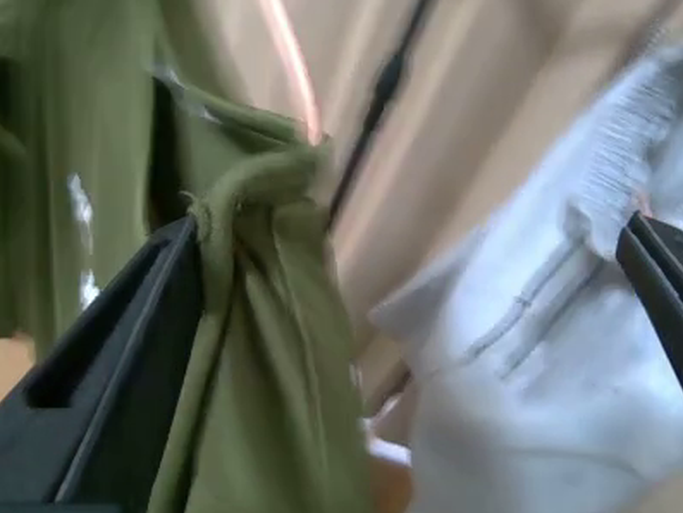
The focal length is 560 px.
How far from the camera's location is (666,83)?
0.455 metres

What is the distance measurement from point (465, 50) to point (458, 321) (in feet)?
1.352

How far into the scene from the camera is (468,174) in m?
0.926

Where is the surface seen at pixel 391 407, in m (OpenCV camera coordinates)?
(0.114, 0.336, 1.241)

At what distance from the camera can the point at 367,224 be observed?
3.584 ft

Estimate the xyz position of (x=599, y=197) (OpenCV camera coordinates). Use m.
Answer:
(0.216, -0.049, 0.451)

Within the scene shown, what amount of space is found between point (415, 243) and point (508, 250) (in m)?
0.439

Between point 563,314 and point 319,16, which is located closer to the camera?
point 563,314

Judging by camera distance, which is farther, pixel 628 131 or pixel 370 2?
pixel 370 2

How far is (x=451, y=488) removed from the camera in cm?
55.3

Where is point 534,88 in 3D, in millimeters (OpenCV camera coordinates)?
(265, -230, 747)

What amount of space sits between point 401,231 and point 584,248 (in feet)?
2.064

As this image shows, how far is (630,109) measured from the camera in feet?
1.513

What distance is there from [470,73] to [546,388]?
53.2cm

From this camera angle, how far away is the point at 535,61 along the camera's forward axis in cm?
74.5

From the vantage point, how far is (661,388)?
330 mm

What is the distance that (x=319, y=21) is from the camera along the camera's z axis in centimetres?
95.7

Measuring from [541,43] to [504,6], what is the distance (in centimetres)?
7.5

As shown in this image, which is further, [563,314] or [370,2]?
[370,2]

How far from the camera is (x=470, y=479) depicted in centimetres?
52.1

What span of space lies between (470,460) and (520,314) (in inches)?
5.88
